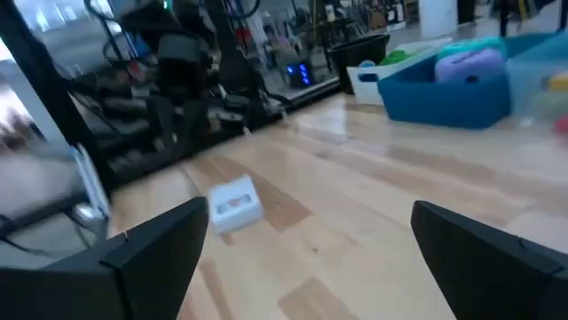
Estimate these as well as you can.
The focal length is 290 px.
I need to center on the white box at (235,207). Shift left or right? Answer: Left
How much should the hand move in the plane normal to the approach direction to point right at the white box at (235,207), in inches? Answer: Left: 2.7 inches, down: 4.7 inches
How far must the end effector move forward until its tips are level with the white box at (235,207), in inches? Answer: Roughly 8.4 inches
